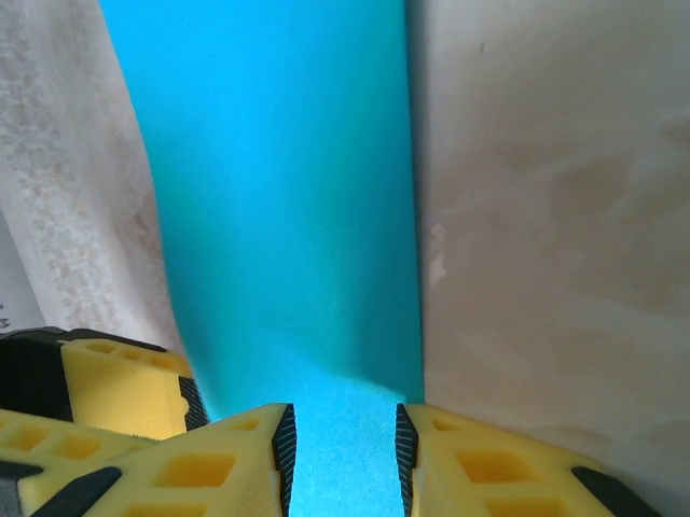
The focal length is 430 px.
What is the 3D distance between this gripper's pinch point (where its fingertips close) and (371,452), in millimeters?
16

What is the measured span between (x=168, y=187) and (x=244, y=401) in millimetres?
74

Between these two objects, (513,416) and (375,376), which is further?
(375,376)

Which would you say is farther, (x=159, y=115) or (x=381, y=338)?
(x=159, y=115)

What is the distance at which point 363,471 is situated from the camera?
0.108 metres

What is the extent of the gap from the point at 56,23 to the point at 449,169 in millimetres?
192

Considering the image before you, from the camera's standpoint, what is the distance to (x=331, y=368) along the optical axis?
10.4 centimetres

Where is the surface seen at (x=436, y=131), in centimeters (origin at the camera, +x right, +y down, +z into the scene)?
(1.4, -2.1, 6.7)

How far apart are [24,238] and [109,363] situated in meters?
0.414

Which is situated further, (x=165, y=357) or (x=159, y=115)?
(x=165, y=357)

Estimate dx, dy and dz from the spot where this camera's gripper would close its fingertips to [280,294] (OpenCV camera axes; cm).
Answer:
(-1.7, -2.7, 1.6)

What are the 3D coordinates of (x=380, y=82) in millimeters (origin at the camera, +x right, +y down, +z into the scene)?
(6, -30, 70)

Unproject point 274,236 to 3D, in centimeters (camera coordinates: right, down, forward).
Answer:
(-1.7, -0.6, 10.3)

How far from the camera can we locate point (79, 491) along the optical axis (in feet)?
0.190

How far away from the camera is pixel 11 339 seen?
0.156 metres

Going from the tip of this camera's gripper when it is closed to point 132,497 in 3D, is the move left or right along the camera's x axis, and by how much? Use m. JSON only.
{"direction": "left", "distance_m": 0.029}

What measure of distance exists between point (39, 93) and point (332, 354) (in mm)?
236

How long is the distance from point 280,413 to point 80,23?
163 millimetres

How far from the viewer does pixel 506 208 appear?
63 millimetres

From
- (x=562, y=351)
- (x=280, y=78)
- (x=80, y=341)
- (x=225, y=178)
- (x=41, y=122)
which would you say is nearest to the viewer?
(x=562, y=351)

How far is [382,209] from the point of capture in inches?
3.09

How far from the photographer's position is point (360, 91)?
7.3cm

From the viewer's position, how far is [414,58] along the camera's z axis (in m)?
0.065

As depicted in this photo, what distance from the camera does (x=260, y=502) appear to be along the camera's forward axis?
68mm

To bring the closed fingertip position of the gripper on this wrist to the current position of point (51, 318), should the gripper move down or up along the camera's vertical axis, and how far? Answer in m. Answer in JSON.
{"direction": "down", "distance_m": 0.034}

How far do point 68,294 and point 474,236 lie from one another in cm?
40.6

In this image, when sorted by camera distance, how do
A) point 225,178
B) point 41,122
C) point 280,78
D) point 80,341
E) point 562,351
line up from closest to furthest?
point 562,351 < point 280,78 < point 225,178 < point 80,341 < point 41,122
